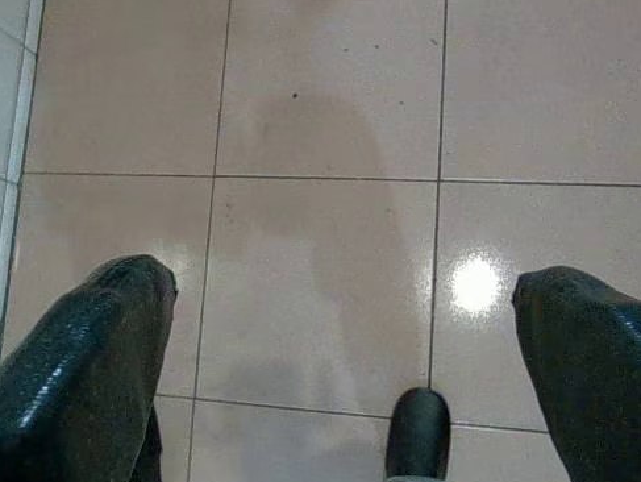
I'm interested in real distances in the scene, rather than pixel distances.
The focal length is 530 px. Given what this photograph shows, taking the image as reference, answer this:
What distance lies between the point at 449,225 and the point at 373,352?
0.595 ft

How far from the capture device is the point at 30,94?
76.6 cm

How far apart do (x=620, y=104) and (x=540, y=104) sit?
0.303 ft

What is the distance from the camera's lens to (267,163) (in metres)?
0.705

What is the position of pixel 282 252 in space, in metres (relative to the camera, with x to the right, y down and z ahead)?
(-0.049, 0.015, 0.685)

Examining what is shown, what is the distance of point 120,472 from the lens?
0.074 meters

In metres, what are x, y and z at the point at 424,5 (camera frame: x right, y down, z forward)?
(0.135, -0.304, 0.706)

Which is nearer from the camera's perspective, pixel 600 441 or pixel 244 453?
pixel 600 441

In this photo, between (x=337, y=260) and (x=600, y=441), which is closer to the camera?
(x=600, y=441)

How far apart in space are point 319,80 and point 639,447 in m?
0.687

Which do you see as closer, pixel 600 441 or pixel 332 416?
pixel 600 441

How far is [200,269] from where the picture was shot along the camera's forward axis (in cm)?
69.6

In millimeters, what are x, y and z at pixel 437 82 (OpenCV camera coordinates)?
(149, -201, 689)

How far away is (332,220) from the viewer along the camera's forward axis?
26.85 inches

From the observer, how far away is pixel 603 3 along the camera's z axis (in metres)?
0.674

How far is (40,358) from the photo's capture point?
0.204ft

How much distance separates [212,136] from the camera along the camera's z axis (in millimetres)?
721

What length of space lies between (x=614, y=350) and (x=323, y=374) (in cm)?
60.3

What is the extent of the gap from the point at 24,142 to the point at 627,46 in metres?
0.809

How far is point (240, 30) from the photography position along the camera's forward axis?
738 millimetres

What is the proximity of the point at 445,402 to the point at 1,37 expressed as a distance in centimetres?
77.3
